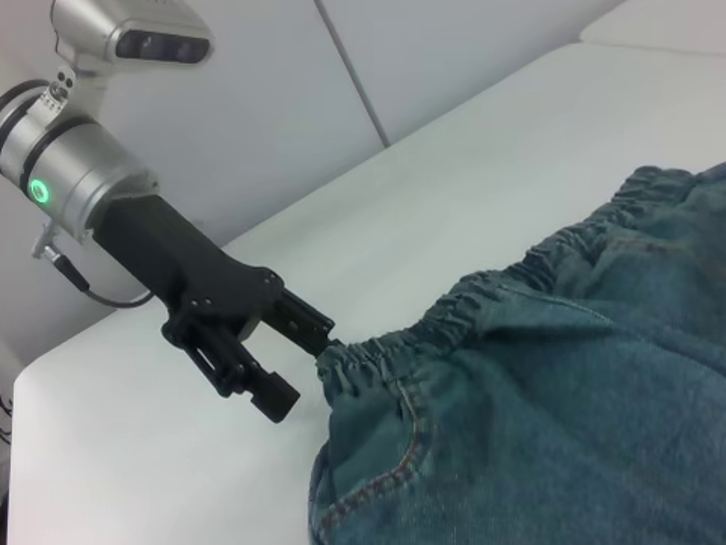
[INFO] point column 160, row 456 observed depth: 55.2 centimeters
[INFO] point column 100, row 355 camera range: 73.3 centimeters
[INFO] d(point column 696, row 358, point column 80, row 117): 33.0 centimeters
